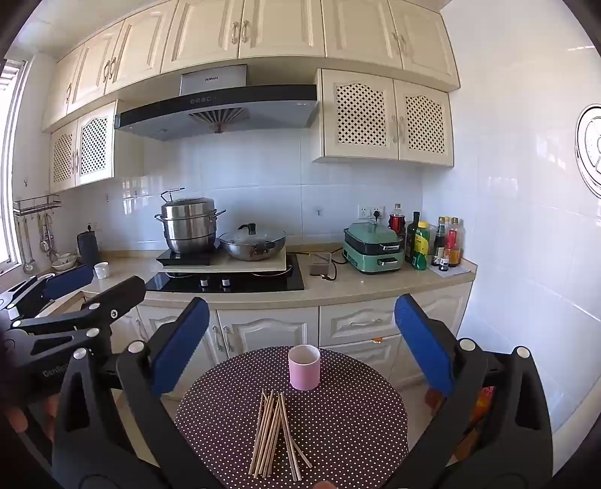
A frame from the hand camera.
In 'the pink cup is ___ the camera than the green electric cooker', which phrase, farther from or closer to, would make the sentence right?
closer to
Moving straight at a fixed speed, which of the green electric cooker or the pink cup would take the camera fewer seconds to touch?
the pink cup
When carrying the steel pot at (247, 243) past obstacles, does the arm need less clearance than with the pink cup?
no
